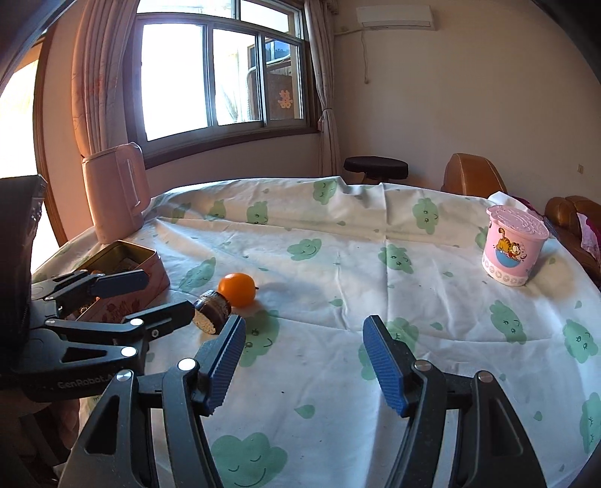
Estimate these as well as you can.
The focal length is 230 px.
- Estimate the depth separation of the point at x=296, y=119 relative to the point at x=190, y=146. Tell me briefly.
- by 75.0 centimetres
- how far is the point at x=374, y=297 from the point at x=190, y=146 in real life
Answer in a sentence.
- I'd say 138.6 centimetres.
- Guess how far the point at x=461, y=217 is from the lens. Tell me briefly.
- Around 30.8 centimetres.
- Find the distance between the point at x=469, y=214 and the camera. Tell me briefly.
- Estimated at 30.7 centimetres.
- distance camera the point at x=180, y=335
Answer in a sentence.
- Its depth is about 19.5 centimetres.
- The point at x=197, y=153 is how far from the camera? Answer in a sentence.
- The point at x=197, y=153 sits about 119.9 centimetres away.
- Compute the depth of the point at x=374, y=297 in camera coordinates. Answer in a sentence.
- It's about 22.3 centimetres away.
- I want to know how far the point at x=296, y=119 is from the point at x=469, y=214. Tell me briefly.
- Close to 204.4 centimetres.
